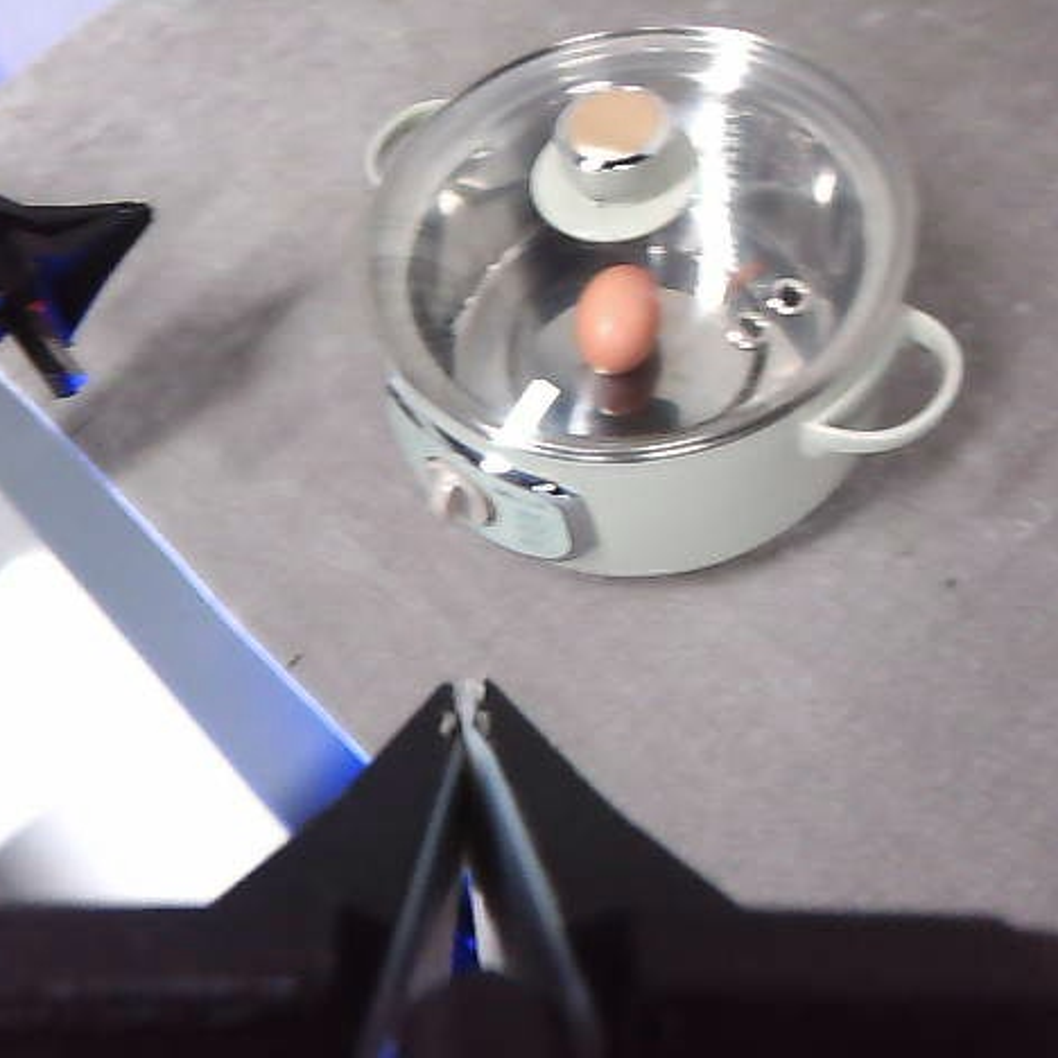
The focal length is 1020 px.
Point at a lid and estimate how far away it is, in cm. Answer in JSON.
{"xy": [491, 209], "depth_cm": 53.5}
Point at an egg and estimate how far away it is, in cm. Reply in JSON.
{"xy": [618, 310], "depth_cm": 48.6}
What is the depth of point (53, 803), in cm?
51.9
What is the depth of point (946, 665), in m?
0.474
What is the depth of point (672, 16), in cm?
70.0
